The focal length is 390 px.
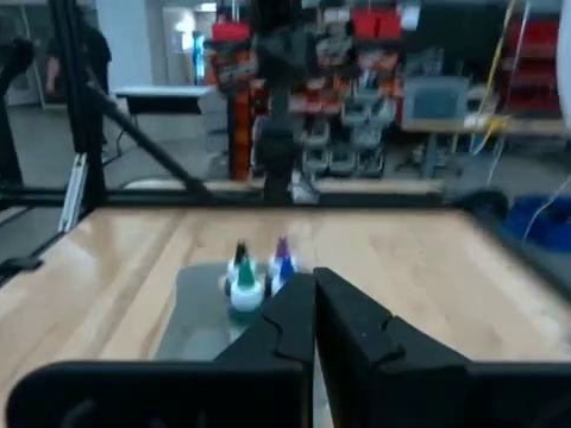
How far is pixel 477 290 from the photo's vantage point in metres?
0.511

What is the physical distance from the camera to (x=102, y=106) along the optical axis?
2.234 feet

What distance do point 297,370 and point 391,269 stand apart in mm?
547

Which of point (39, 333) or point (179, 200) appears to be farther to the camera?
point (179, 200)

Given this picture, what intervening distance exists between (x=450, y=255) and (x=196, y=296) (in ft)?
1.315

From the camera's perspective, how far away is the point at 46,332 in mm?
415

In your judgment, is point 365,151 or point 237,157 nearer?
point 365,151

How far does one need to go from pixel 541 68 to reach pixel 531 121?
180.8 cm

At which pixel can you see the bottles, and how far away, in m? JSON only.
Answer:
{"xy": [250, 277], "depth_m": 0.340}

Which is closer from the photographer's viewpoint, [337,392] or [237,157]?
[337,392]

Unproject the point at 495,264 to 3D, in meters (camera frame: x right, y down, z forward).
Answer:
(0.307, 0.074, 0.575)

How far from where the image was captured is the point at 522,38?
133.72 inches

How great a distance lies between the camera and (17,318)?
43.5 centimetres

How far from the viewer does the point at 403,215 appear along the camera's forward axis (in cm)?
74.6

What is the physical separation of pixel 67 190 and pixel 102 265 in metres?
0.284

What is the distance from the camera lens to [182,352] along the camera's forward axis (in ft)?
1.257

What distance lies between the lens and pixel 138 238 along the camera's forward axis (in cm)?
63.4

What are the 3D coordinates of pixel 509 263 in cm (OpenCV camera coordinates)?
(33.1, 7.3, 58.0)
